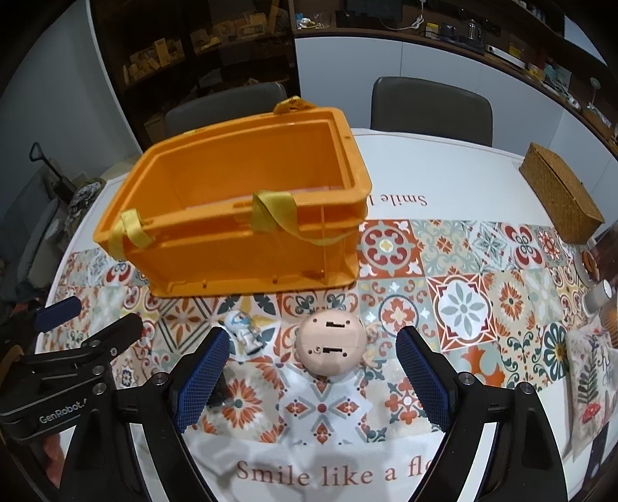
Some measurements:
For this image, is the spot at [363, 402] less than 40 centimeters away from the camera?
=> yes
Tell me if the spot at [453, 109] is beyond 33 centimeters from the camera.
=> yes
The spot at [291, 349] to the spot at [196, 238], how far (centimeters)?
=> approx. 15.5 centimeters
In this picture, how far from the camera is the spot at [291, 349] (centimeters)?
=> approx. 25.5 centimeters
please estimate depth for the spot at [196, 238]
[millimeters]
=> approx. 196 millimeters
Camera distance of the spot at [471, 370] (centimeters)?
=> approx. 21.7 centimeters
